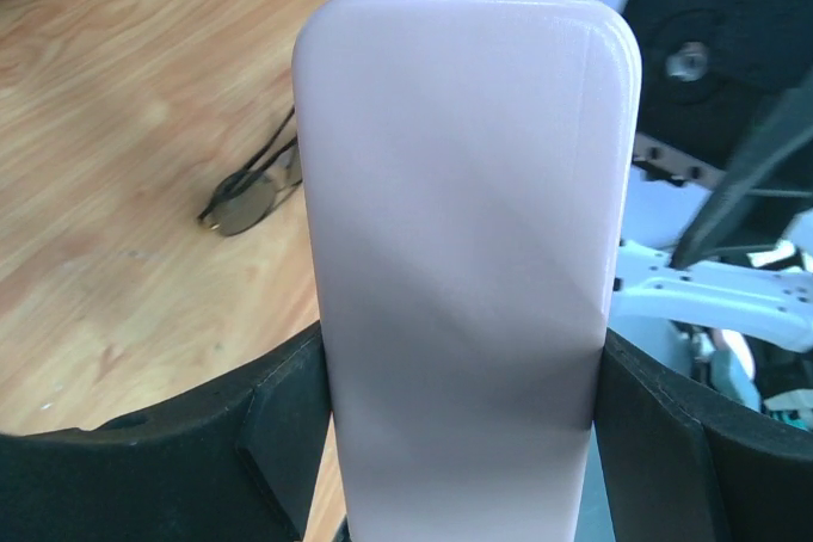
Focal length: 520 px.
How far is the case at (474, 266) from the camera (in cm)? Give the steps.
True size ≈ 6.6 cm
Opposite edges: (315, 266), (615, 266)
Apparent size = 615 - 315 = 300 px
Depth = focal length · true size / apparent size = 520 · 6.6 / 300 = 11.4 cm
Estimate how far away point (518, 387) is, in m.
0.121
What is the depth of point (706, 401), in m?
0.086
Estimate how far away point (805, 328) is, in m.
0.393
